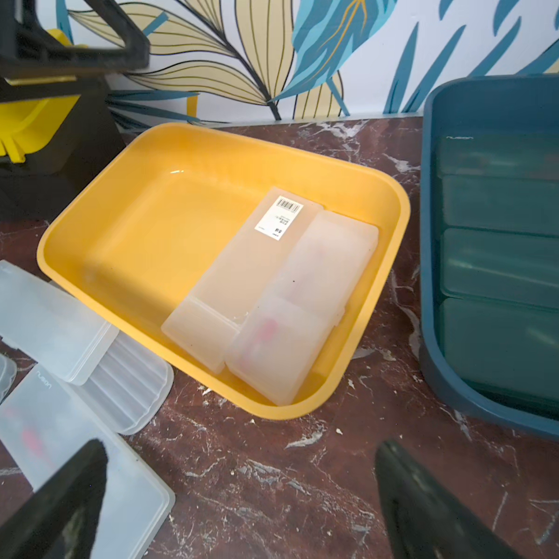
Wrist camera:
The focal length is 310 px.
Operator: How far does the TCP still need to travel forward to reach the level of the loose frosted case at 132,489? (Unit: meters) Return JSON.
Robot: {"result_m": 0.095}
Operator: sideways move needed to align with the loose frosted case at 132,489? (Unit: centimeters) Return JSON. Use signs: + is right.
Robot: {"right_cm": -8.8}
